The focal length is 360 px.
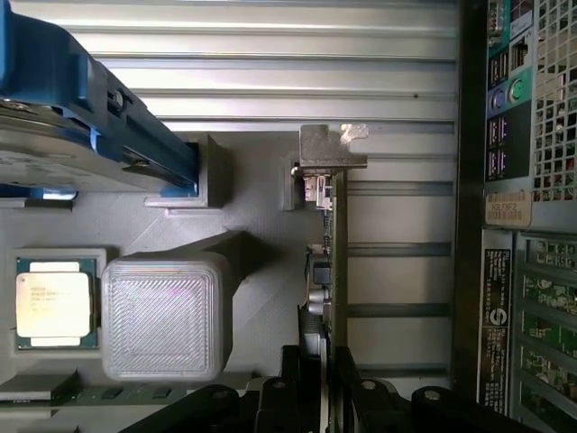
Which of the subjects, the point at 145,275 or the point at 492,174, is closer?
the point at 145,275

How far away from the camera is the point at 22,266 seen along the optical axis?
0.665 ft

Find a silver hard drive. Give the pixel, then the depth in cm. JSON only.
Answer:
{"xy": [54, 126], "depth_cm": 8.3}

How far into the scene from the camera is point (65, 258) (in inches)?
8.07

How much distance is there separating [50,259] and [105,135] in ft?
0.51

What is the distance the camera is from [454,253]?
212 mm

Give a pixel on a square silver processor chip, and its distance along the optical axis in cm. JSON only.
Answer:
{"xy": [54, 305], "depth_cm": 20.0}

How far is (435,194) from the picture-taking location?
0.739 ft

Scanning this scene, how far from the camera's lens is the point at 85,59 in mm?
73

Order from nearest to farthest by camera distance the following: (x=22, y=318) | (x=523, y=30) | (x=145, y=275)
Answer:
(x=145, y=275), (x=523, y=30), (x=22, y=318)

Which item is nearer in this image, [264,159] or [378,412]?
[378,412]

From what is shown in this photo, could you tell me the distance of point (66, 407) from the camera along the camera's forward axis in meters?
0.19

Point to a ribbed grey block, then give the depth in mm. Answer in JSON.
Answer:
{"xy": [163, 316], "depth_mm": 78}

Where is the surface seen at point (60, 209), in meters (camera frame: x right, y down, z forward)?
(-0.137, -0.007, 0.212)

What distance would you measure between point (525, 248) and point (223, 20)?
0.744 feet

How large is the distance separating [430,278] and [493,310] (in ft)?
0.13

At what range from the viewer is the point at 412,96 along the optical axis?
225mm

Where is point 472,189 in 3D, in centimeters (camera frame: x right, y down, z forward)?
(10.9, -1.8, 20.7)

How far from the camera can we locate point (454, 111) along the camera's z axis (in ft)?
0.74

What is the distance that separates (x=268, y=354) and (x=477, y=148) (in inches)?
6.92

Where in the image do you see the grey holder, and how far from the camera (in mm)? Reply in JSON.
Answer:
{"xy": [289, 188], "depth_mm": 180}

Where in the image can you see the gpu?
[340, 262]
